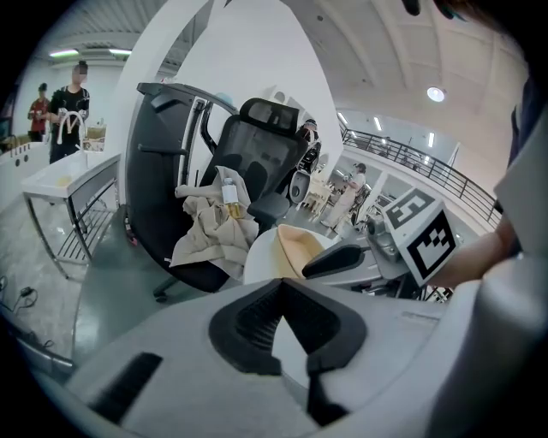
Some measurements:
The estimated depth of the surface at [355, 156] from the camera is 452 cm.
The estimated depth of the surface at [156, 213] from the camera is 48 cm.
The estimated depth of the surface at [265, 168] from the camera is 69 cm.
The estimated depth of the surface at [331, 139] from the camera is 289 cm.
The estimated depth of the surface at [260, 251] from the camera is 28 cm.
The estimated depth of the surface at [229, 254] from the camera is 43 cm.
